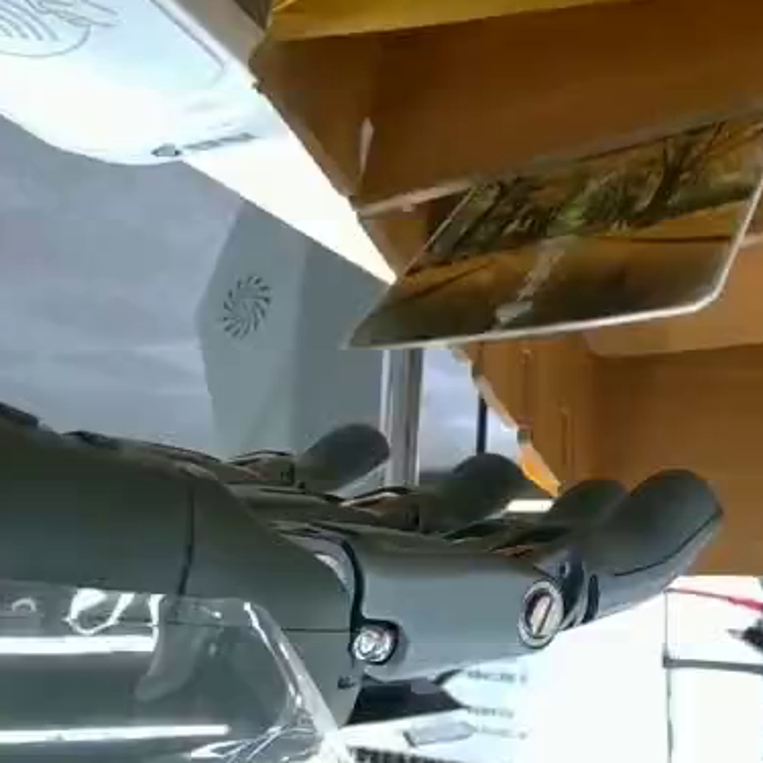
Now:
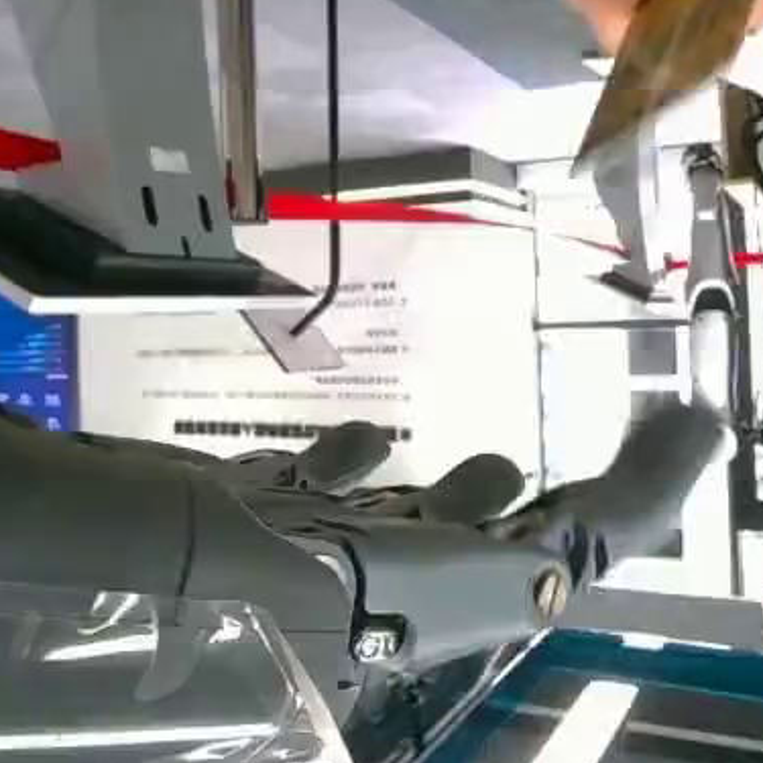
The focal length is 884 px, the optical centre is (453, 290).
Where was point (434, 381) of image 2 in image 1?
[552, 718]
